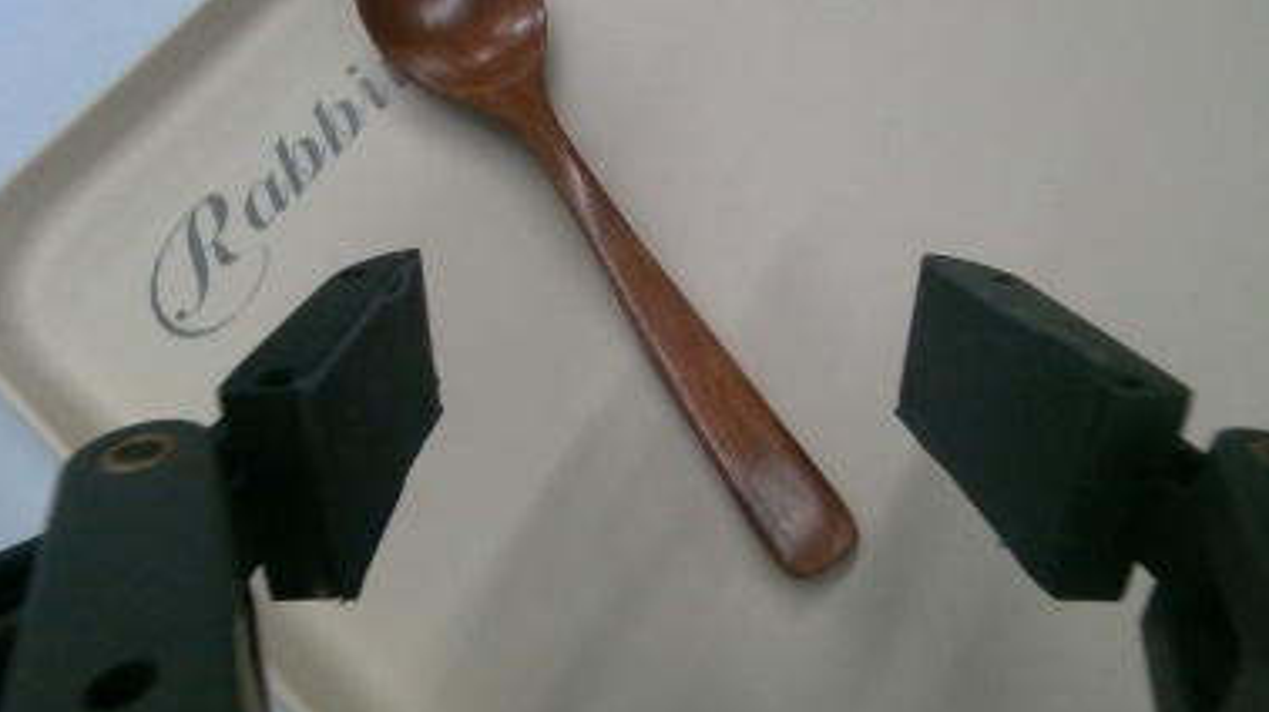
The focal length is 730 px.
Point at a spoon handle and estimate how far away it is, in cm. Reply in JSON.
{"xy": [797, 512], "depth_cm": 12.9}
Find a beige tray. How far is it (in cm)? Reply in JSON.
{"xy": [1022, 92], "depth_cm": 15.8}
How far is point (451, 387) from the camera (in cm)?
15.1
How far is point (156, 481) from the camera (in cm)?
6.7
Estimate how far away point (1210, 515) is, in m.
0.065
